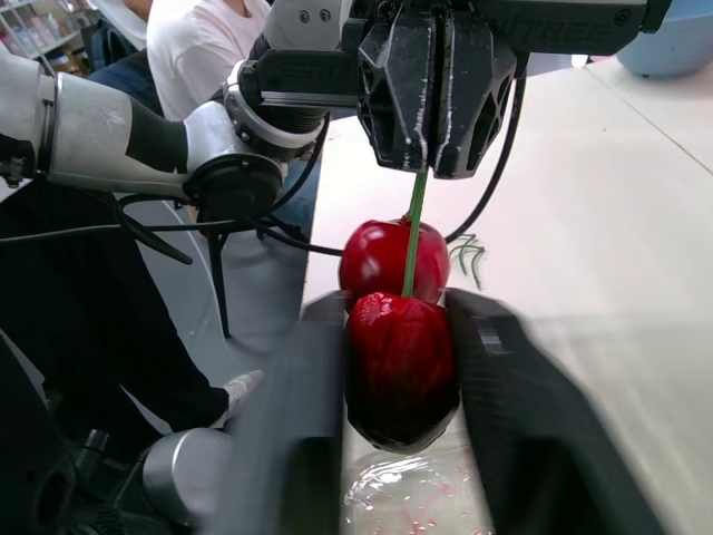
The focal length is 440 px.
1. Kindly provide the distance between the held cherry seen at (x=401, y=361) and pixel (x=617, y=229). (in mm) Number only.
369
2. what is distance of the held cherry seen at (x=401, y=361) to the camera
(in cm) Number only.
8.0
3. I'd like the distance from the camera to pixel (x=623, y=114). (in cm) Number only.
50.9
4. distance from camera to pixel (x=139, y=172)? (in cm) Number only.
28.2
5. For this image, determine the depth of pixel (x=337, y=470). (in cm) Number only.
6.1
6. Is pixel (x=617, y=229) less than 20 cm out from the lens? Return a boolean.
false
